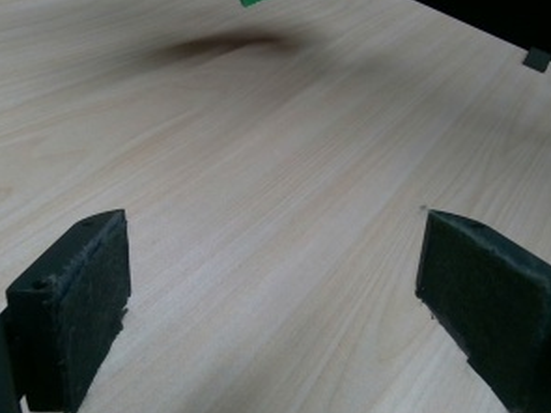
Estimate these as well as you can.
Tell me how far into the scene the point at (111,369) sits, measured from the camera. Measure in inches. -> 5.4 inches
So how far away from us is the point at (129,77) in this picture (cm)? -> 25.2 centimeters
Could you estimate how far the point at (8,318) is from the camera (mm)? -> 63 millimeters
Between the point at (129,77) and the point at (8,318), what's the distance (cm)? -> 21.9 centimeters
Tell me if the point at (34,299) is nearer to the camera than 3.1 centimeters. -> No
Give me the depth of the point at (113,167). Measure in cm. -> 19.9 centimeters
